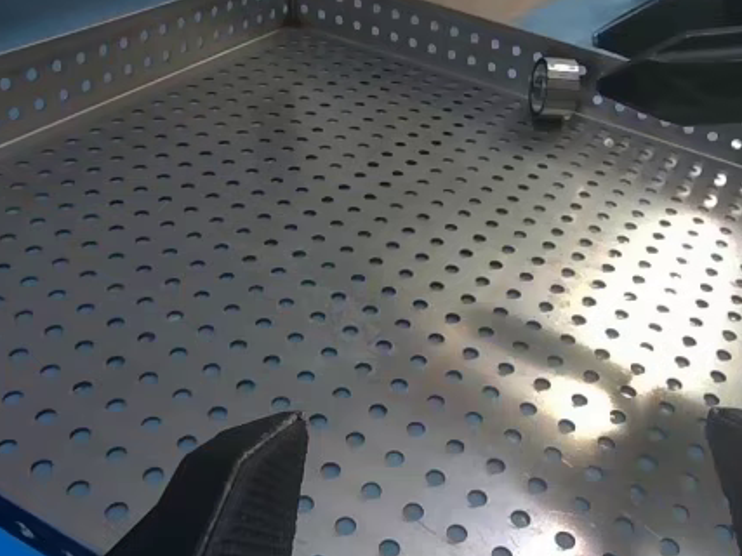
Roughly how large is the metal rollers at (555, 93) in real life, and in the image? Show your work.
Real size ≈ 4.0 cm
Edge pixels: (553, 126), (559, 57)
Size in the image = √((559 − 553)² + (126 − 57)²) = 69 px
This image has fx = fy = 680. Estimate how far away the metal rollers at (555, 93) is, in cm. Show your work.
Depth = focal length × real size ÷ size in the image = 680 × 4.0 ÷ 69 = 39.4 cm
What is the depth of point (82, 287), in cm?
26.9
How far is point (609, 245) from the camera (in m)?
0.326
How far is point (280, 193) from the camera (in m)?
0.331
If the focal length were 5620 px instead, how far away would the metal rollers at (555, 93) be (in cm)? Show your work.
Depth = focal length × real size ÷ size in the image = 5620 × 4.0 ÷ 69 = 325.8 cm
